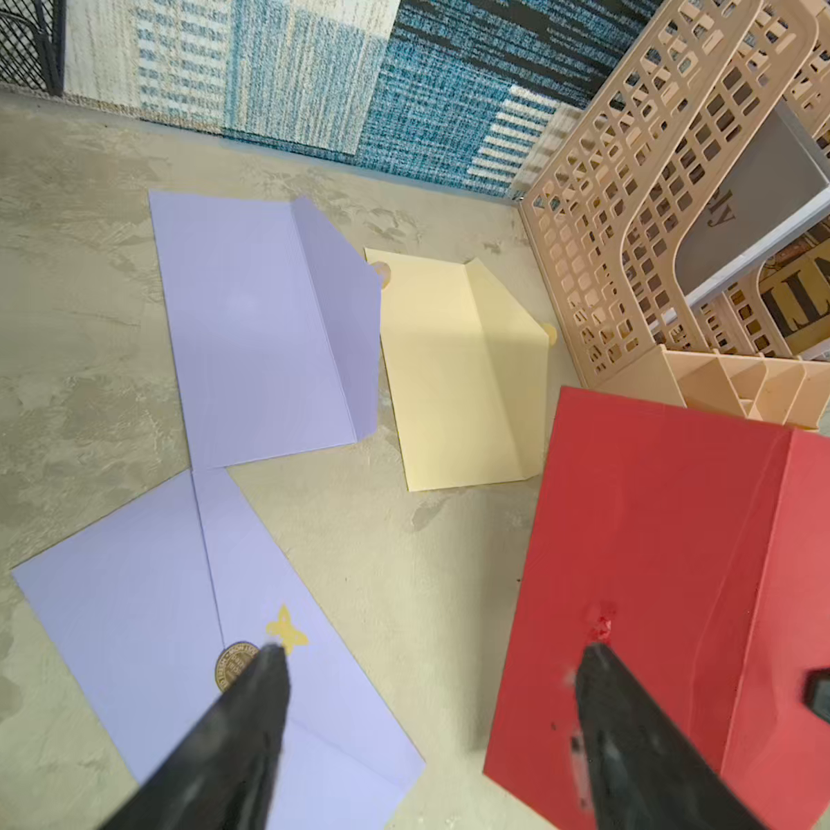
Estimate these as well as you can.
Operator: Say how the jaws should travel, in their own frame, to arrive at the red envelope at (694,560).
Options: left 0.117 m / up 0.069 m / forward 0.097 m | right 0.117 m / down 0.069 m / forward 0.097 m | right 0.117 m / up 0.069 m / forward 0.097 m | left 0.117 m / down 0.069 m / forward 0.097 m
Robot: right 0.117 m / down 0.069 m / forward 0.097 m
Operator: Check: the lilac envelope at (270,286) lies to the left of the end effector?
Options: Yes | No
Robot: Yes
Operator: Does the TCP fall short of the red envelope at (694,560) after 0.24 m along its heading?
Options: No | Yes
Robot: No
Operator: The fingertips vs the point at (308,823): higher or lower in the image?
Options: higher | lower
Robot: higher
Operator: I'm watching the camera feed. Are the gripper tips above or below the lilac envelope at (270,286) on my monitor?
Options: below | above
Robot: below
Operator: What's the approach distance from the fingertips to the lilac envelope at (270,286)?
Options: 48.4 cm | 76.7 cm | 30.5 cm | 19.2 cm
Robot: 30.5 cm
